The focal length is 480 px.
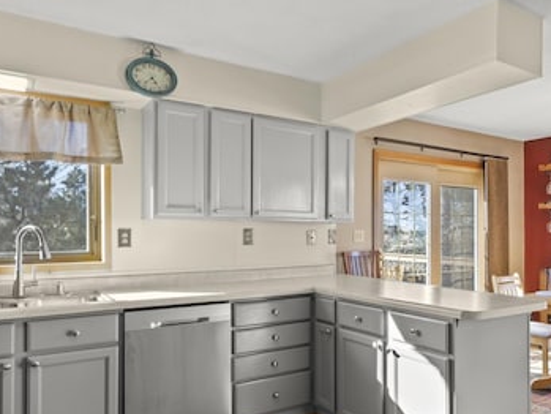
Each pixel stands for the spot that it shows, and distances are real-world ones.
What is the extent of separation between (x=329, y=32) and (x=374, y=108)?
0.66 metres

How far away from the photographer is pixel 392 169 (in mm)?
4626

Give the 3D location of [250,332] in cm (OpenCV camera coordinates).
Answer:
(-15, 77, 291)

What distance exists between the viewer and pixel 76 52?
9.49 ft

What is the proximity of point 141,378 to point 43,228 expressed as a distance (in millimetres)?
1147

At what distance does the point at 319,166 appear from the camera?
3.68m

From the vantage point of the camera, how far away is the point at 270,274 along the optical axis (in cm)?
370

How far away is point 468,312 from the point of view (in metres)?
2.06

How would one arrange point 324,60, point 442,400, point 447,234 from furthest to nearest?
point 447,234
point 324,60
point 442,400

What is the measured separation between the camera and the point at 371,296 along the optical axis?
2618 millimetres

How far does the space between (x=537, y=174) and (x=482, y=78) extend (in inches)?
142

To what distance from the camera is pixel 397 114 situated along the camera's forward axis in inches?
135

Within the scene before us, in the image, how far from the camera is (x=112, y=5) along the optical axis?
2.63m

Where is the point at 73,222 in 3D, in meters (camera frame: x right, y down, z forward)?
(-1.26, 0.10, 3.14)

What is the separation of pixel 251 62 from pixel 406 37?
107 cm

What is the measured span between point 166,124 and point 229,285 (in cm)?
114

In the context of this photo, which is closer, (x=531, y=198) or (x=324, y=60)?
(x=324, y=60)

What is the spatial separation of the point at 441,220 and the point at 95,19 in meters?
3.70

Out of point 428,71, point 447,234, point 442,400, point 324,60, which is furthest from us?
point 447,234

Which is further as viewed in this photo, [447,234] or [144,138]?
[447,234]

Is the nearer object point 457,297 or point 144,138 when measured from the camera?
point 457,297

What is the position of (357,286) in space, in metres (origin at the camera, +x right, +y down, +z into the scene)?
(0.54, 0.53, 3.06)

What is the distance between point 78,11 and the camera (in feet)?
8.88
